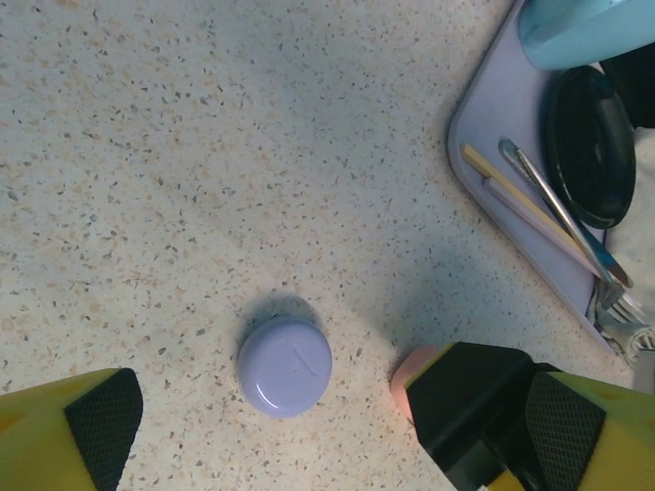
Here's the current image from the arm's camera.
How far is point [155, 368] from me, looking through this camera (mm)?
179 mm
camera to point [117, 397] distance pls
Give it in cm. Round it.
9 cm
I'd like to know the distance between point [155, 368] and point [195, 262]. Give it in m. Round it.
0.05 m
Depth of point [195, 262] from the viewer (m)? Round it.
0.19 m
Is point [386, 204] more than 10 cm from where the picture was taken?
yes
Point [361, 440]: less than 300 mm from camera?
yes
